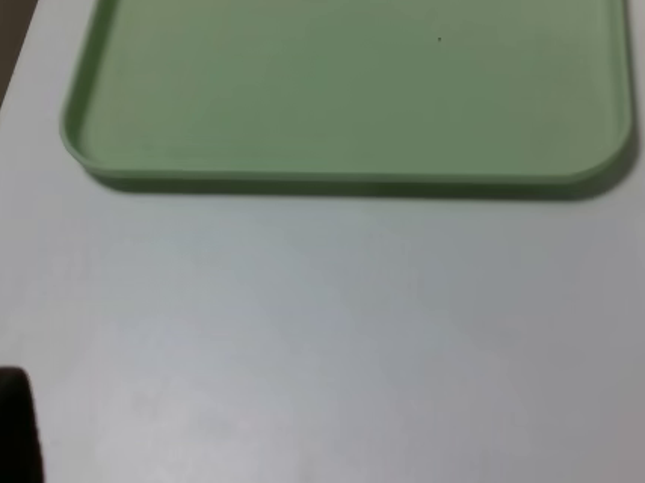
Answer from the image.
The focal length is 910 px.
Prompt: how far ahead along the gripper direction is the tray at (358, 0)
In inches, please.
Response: 13.7 in

